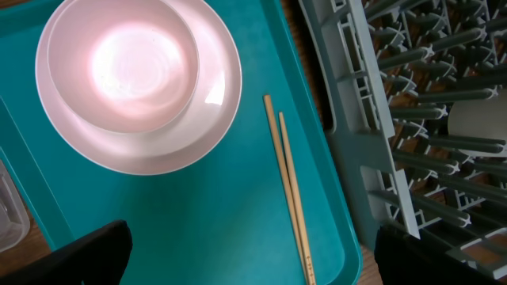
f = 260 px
- So in this frame, is the gripper off to the right or the left of the teal tray @ (204, 213)?
a) left
b) right
- b
- Which way across the photo must the teal tray @ (204, 213) be dragged so that it reaches the bowl @ (123, 58)? Select right or left.
a) right
b) left
- b
- Does the gripper have to shift right to be in line with the plate @ (155, 153), which stays put?
a) No
b) Yes
- a
- In the displayed image, does the teal tray @ (204, 213) lie down or up relative to the plate @ (155, 153)?
a) down
b) up
- a
- Looking at the photo, should the gripper move up or down to decrease its distance from the bowl @ (123, 58)?
a) down
b) up
- b
- Will moving the gripper forward by 30 centimetres overshoot the bowl @ (123, 58) at the fingertips?
a) No
b) Yes
- b
